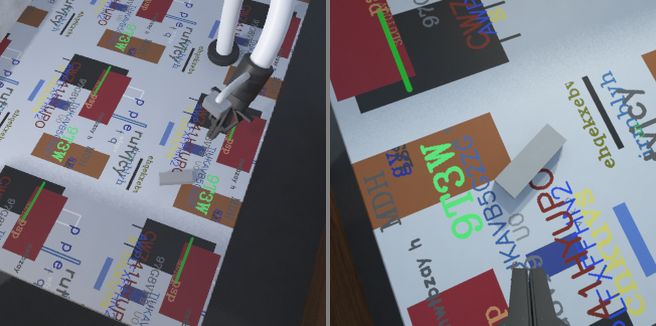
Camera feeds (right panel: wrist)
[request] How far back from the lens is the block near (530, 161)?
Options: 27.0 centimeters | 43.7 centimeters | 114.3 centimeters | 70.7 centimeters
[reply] 27.0 centimeters
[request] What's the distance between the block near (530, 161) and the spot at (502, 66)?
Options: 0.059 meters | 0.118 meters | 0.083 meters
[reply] 0.118 meters
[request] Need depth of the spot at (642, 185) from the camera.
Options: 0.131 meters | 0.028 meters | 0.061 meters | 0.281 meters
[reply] 0.281 meters
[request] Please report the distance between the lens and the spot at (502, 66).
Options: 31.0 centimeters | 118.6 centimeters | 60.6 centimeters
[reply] 31.0 centimeters
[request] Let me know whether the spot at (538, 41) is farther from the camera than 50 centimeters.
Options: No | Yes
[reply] No
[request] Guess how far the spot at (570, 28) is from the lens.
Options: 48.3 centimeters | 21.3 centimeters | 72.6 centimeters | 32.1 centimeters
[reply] 32.1 centimeters
